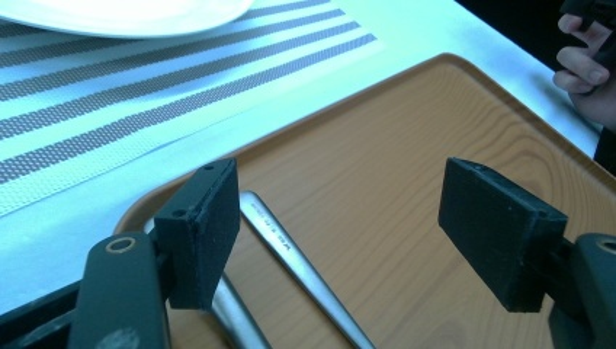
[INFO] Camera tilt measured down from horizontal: 49 deg
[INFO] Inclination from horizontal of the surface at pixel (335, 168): 2 deg
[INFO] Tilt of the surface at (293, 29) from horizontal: 1 deg
